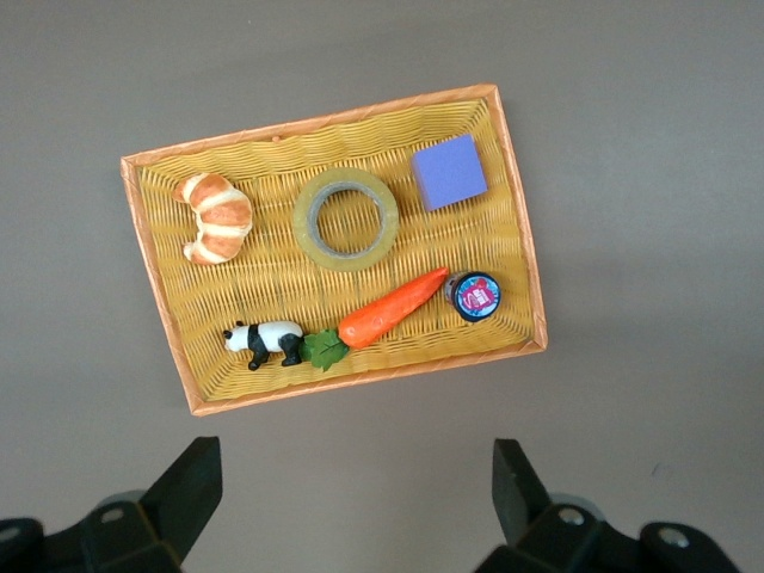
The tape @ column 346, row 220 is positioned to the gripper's left.
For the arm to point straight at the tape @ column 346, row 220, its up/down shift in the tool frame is 112 mm up.
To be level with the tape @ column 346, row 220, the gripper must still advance 387 mm.
